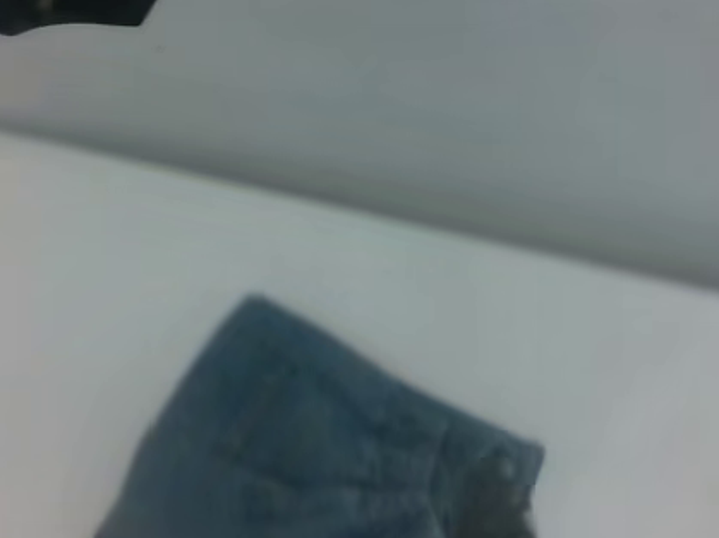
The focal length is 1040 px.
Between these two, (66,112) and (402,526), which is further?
(66,112)

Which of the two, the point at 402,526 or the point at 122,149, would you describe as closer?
the point at 402,526

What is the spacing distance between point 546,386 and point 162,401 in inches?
12.10

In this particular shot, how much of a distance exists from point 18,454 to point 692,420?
521mm

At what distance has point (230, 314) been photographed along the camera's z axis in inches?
35.27

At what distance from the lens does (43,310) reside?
92.2 cm

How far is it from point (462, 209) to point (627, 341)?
208 mm

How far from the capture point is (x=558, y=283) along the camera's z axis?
2.890 feet

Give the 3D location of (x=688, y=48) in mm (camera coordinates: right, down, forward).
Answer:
(229, -154, 728)

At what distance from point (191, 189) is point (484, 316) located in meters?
0.32

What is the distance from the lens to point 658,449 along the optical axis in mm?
775

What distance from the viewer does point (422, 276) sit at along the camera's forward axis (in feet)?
2.96

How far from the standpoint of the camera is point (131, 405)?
33.40 inches

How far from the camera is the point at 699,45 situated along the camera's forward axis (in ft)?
2.37

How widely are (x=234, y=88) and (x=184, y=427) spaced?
1.015ft

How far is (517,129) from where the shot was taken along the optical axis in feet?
2.81

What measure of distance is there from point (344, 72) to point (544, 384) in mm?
305

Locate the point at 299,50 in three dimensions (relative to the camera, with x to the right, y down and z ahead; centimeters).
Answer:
(-5.0, -18.2, 86.4)

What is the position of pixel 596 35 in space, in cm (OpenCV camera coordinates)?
(16.9, -16.8, 74.5)

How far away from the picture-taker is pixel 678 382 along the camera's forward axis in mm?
809
